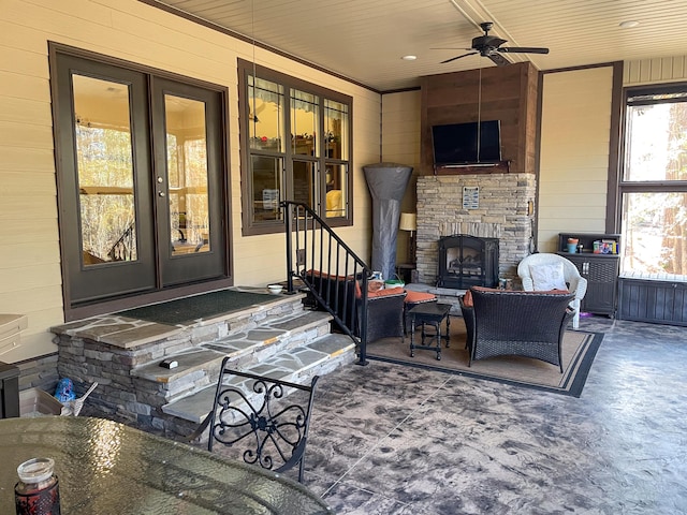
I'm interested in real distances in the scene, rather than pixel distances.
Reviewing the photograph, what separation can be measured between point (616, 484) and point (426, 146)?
18.4ft

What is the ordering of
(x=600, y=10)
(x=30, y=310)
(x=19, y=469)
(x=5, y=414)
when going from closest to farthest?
(x=19, y=469)
(x=5, y=414)
(x=30, y=310)
(x=600, y=10)

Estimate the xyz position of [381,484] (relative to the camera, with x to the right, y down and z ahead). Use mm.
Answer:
(213, 1269, 2840)

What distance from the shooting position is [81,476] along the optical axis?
1430mm

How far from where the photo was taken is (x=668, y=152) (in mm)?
6668

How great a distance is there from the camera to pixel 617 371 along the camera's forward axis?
4.70 meters

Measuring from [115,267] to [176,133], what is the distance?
1462 mm

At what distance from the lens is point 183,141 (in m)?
5.07

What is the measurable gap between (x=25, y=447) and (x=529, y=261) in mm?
6114

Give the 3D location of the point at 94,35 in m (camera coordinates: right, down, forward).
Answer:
(-2.01, -1.79, 4.11)

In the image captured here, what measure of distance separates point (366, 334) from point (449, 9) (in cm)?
318

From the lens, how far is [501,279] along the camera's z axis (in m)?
7.07

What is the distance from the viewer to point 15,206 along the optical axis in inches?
143

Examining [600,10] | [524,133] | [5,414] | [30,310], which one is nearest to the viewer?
[5,414]

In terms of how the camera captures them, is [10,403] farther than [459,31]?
No

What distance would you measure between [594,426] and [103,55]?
473cm

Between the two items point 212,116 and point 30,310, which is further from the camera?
point 212,116

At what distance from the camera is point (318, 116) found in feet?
22.8

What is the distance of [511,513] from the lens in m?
2.56

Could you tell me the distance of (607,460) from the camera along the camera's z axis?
3.09 metres

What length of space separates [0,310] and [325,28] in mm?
3979

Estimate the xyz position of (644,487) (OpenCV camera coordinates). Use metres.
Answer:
(1.65, 1.27, 2.79)

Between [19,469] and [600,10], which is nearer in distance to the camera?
[19,469]
